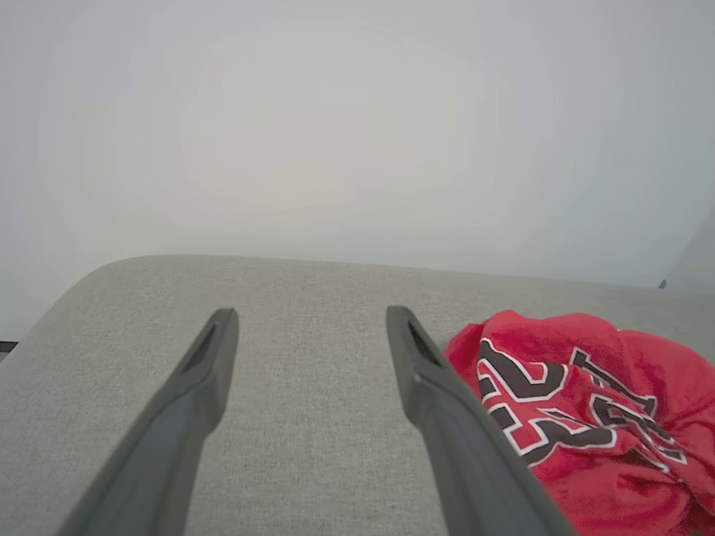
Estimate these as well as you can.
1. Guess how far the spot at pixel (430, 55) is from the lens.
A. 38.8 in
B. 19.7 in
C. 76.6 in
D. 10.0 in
B. 19.7 in
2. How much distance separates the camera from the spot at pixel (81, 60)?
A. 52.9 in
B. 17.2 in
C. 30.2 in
B. 17.2 in
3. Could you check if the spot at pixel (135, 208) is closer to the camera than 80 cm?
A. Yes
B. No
A. Yes
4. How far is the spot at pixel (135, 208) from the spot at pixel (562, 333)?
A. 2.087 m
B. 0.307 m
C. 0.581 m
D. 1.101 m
C. 0.581 m
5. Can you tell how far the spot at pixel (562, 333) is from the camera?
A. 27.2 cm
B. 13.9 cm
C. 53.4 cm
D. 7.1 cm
A. 27.2 cm
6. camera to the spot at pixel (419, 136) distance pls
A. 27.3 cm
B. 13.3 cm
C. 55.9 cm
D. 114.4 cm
C. 55.9 cm
